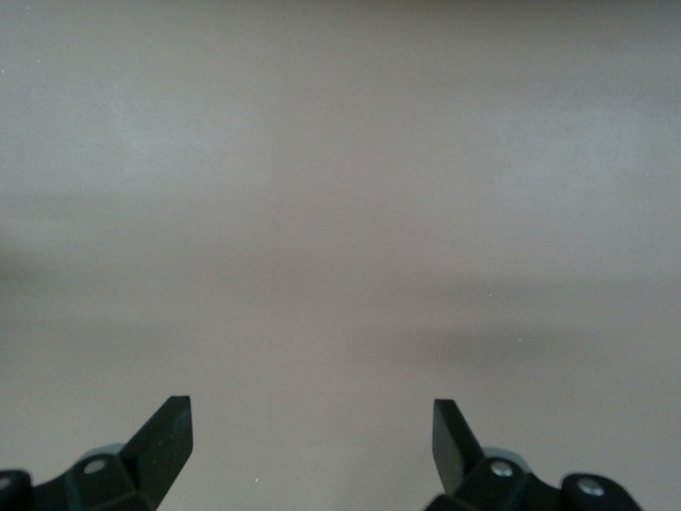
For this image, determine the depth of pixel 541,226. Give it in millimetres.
557 mm.
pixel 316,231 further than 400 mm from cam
Yes.
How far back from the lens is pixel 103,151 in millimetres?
517 mm.
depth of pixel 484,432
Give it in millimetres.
602 mm.
